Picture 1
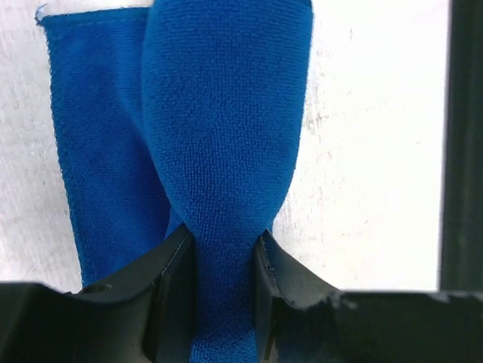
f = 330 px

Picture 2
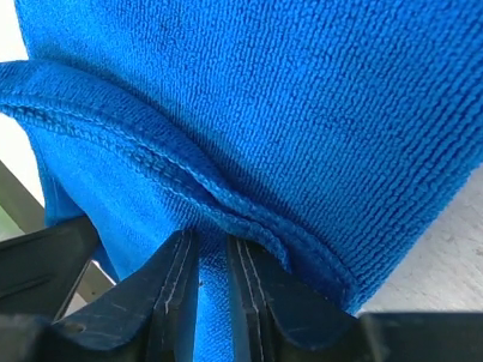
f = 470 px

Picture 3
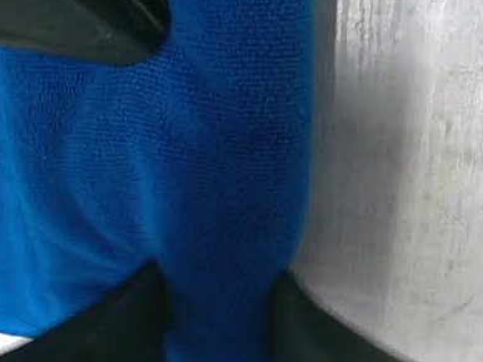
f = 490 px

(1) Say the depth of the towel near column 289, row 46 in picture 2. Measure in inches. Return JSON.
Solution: {"estimate_in": 3.5}
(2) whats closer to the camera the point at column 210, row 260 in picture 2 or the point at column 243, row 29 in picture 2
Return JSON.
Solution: {"estimate": "point at column 243, row 29 in picture 2"}
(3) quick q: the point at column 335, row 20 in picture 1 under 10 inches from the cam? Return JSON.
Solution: {"estimate": true}
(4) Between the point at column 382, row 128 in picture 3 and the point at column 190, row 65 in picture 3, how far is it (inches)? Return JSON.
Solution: {"estimate_in": 2.0}
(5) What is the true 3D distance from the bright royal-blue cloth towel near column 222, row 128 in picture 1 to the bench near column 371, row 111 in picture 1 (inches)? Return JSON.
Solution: {"estimate_in": 4.2}
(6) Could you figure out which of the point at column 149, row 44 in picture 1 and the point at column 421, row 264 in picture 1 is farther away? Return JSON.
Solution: {"estimate": "point at column 421, row 264 in picture 1"}
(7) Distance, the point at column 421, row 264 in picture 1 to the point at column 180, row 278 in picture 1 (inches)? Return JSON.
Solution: {"estimate_in": 7.2}
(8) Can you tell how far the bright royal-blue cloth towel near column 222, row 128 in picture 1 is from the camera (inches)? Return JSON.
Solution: {"estimate_in": 4.6}
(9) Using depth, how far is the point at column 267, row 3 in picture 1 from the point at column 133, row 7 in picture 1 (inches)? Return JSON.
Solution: {"estimate_in": 2.7}
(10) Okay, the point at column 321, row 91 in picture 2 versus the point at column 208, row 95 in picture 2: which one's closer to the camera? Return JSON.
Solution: {"estimate": "point at column 321, row 91 in picture 2"}
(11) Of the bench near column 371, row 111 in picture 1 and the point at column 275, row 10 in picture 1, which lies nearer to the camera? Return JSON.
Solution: {"estimate": "point at column 275, row 10 in picture 1"}
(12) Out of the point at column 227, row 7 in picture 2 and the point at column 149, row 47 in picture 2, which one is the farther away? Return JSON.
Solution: {"estimate": "point at column 149, row 47 in picture 2"}
